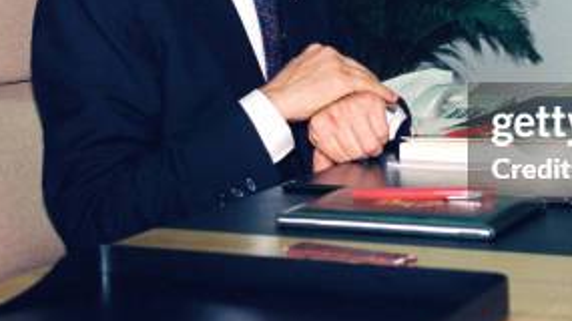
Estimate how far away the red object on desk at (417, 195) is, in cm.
139.5
